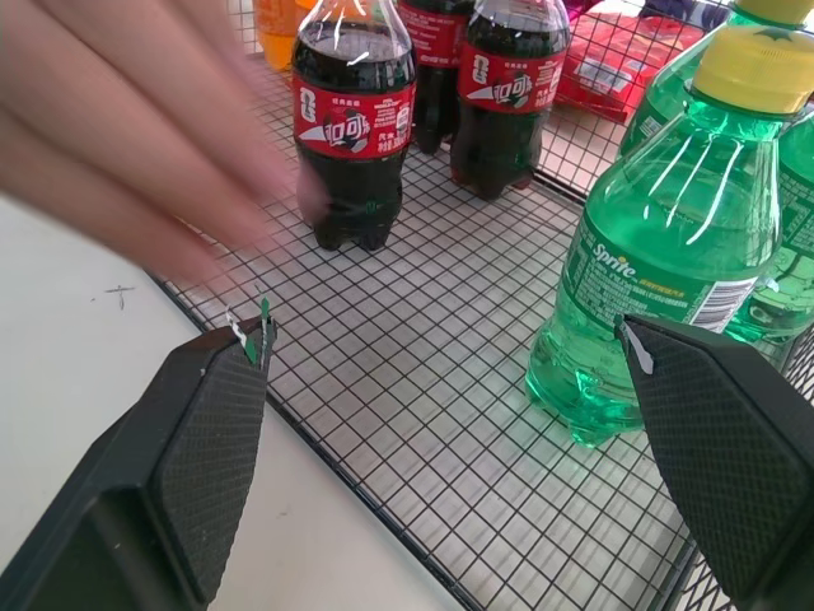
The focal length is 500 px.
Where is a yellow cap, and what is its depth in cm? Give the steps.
Pixel: (759, 66)
Endpoints: (749, 109), (763, 25)
Size in pixels = √((763 - 749)² + (109 - 25)²) = 85 px
Real size ≈ 2.2 cm
Distance = focal length · real size / size in pixels = 500 · 2.2 / 85 = 12.9 cm
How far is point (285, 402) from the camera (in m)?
0.226
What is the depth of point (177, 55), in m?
0.106
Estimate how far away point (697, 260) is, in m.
0.151
